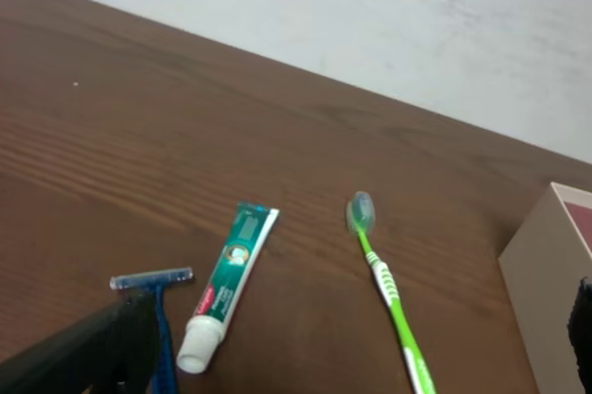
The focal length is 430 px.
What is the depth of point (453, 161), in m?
0.523
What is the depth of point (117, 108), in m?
0.411
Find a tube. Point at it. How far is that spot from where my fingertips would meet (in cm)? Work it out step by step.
Where the fingertips would meet: at (353, 310), depth ≈ 9.5 cm
Tube: at (209, 324), depth ≈ 23.7 cm
Forward = object depth − fingertip depth = 23.7 − 9.5 = 14.2 cm
Right of the fingertips ≈ -8.1 cm
Down from the fingertips ≈ 5.8 cm
Straight-line distance = √(forward² + right² + down²) = √(14.2² + (-8.1)² + 5.8²) = 17.3 cm
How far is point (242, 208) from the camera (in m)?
0.340
